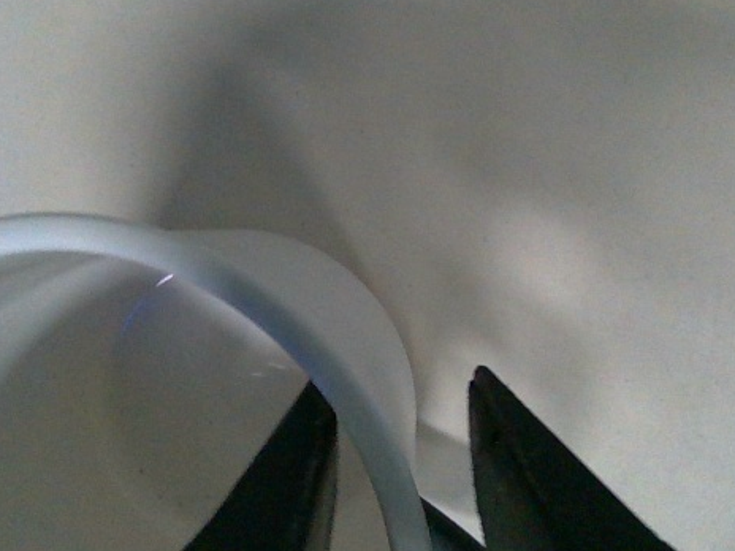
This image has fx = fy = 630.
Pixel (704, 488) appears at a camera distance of 15.2cm.
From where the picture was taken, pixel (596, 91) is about 15.0cm away.
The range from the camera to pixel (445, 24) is 15.3cm.
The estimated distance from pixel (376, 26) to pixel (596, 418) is 11.0cm.
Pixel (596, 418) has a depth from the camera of 15.4cm.
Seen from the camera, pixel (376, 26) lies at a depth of 15.5cm.
